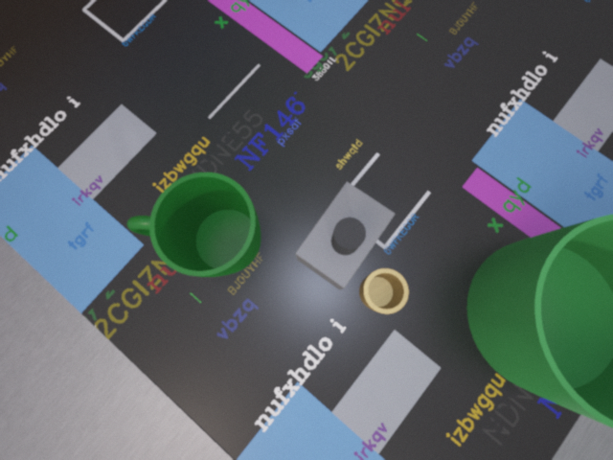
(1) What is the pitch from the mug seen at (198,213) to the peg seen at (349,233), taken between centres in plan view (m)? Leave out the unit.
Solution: 0.10
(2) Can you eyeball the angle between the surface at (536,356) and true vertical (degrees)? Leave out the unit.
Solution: 0
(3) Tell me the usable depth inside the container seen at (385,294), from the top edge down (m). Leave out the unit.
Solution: 0.03
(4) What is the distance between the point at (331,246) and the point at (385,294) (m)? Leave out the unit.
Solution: 0.07
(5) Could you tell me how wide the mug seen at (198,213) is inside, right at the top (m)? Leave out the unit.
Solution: 0.07
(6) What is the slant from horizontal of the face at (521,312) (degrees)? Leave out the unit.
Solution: 90
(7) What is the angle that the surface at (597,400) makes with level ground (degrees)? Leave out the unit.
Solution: 89
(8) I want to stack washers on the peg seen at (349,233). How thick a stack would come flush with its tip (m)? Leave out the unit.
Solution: 0.03
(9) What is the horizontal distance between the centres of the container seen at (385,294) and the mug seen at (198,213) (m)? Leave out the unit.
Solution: 0.14
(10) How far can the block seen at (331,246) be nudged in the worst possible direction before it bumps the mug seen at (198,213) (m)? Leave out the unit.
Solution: 0.03
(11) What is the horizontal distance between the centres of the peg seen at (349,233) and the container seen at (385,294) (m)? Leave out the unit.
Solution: 0.05
